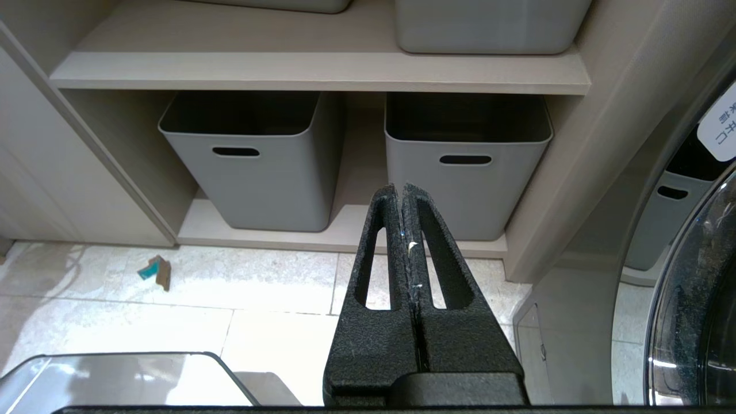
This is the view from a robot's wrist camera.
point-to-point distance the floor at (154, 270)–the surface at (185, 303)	4 inches
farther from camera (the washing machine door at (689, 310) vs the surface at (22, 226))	the surface at (22, 226)
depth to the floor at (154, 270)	32 inches
